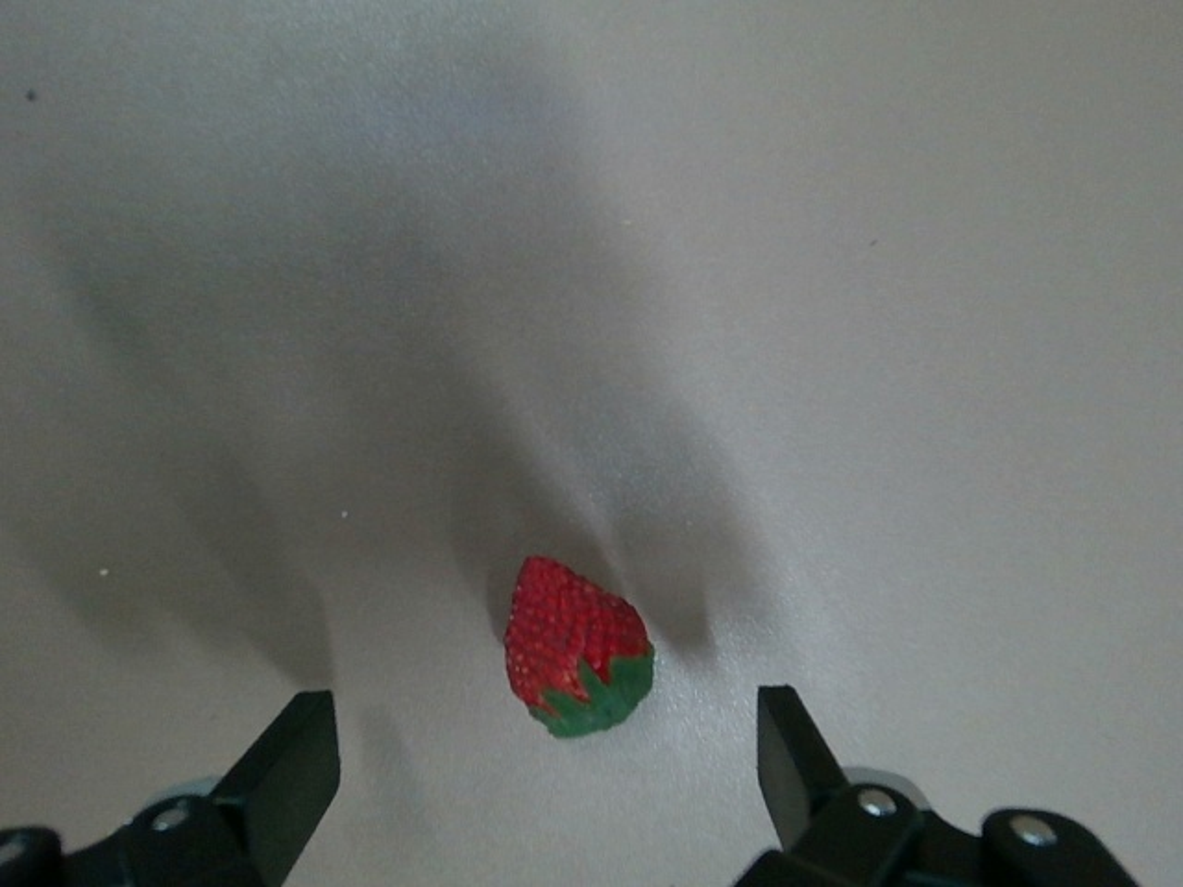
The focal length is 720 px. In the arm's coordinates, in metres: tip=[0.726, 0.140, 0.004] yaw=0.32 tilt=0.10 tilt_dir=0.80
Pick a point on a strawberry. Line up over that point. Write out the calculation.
Strawberry: at (577, 642)
Going straight down, the gripper lands at: (549, 706)
Error right in the picture ≈ 0.005 m
Error up in the picture ≈ 0.022 m
Picture right, in the arm's axes = (cos(yaw), sin(yaw)) = (cos(0.32), sin(0.32)) = (0.949, 0.315)
Picture up, in the arm's axes = (-sin(yaw), cos(yaw)) = (-0.315, 0.949)
Move = error right · picture right + error up · picture up = 0.005 · (0.949, 0.315) + 0.022 · (-0.315, 0.949) = (-0.002, 0.022) m
New position = tip + move = (0.726, 0.140) + (-0.002, 0.022) = (0.724, 0.162) m
Length of the move = √((-0.002)² + 0.022²) = 0.022 m
Lined up already (within 0.02 m)? 0.022 ≥ 0.02, so no
